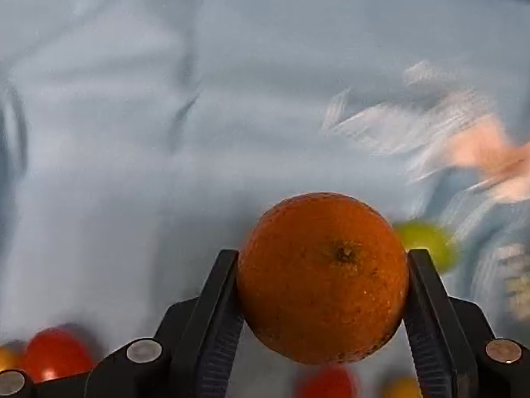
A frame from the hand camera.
What would you say the width of the orange near <325, 277> is?
1: 1.5 in
2: 2.3 in
Answer: 1
